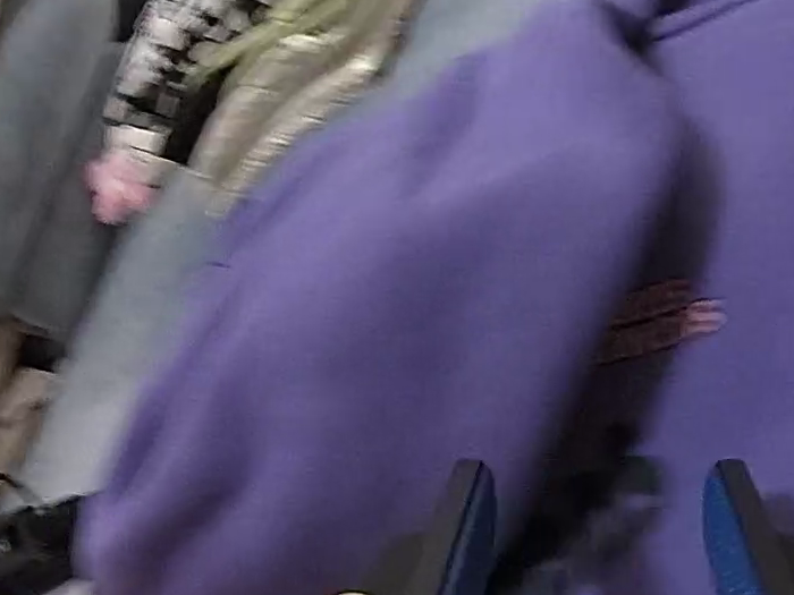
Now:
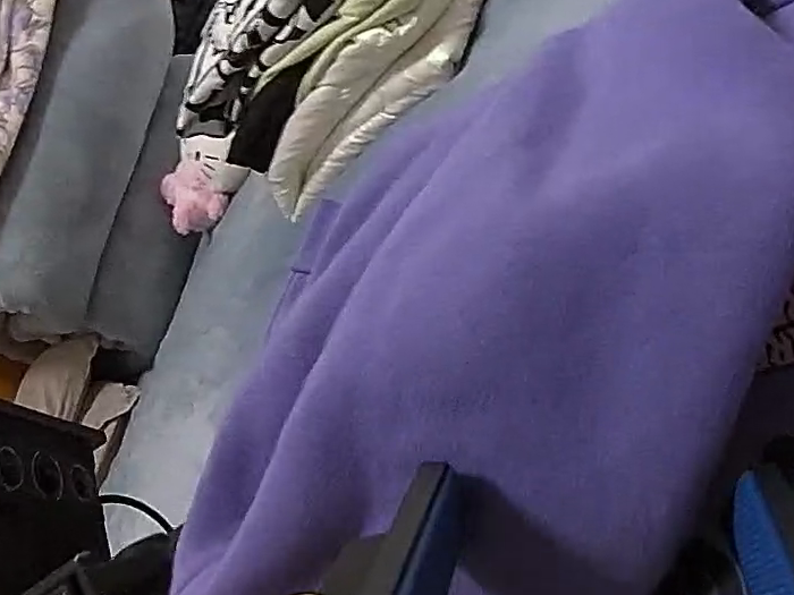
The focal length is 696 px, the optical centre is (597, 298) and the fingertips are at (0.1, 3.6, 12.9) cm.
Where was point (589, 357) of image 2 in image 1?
[443, 345]
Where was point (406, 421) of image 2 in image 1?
[287, 402]
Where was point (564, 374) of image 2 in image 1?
[421, 359]
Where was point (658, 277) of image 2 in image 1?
[510, 277]
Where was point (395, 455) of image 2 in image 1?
[276, 432]
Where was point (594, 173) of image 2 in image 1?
[467, 185]
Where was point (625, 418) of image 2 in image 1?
[471, 400]
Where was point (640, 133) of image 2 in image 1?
[511, 150]
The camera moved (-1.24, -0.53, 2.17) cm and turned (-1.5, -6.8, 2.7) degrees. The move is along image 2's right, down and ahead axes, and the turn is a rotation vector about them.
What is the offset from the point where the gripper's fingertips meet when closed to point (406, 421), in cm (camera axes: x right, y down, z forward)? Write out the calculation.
In image 1: (287, 402)
Lens distortion: too large to triangulate
Depth ≈ 13.6 cm
Right of the camera ≈ -3.9 cm
Down from the camera ≈ 2.5 cm
Offset = (right, down, depth) − fingertips = (-3.9, 2.5, 13.6) − (0.1, 3.6, 12.9) = (-4.0, -1.1, 0.7) cm
Between the fingers? maybe
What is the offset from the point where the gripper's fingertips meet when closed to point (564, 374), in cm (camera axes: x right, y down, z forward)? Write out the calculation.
In image 1: (421, 359)
Lens distortion: too large to triangulate
Depth ≈ 13.4 cm
Right of the camera = (x − centre x) × depth ÷ focal length = (564 − 597) × 13.4 ÷ 696 = -0.6 cm
Down from the camera = (y − centre y) × depth ÷ focal length = (374 − 298) × 13.4 ÷ 696 = 1.5 cm
Offset = (right, down, depth) − fingertips = (-0.6, 1.5, 13.4) − (0.1, 3.6, 12.9) = (-0.7, -2.1, 0.5) cm
Between the fingers? no
